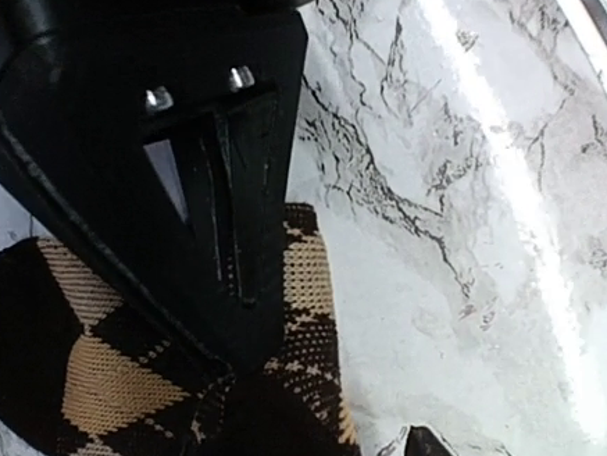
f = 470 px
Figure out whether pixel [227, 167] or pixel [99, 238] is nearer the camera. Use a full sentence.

Weighing pixel [99, 238] against pixel [227, 167] for camera distance, the nearer is pixel [99, 238].

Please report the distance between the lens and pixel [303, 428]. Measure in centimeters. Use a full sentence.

The depth of pixel [303, 428] is 9.8 cm.

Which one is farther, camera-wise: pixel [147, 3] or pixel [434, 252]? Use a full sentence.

Between pixel [147, 3] and pixel [434, 252], the object deeper in the scene is pixel [434, 252].

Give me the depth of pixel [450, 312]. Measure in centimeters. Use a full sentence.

Pixel [450, 312] is at a depth of 12.4 cm.

